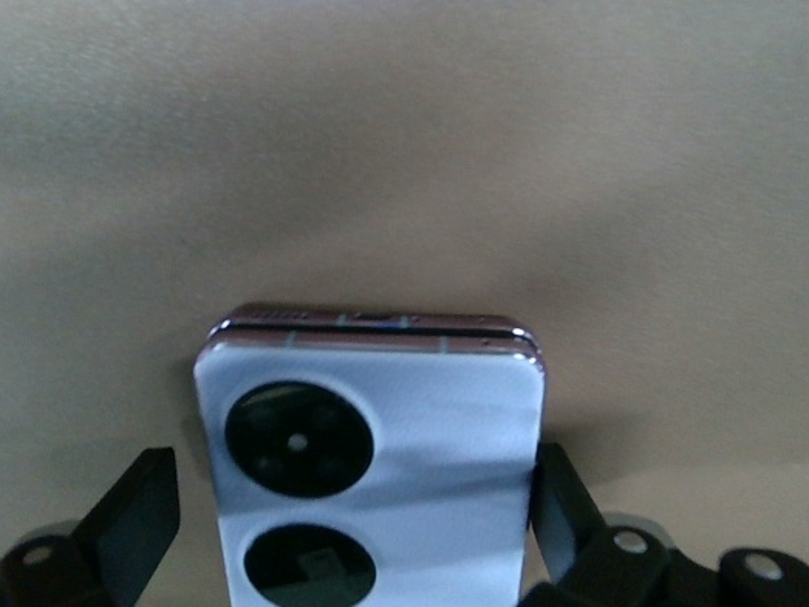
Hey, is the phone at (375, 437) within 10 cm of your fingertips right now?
yep
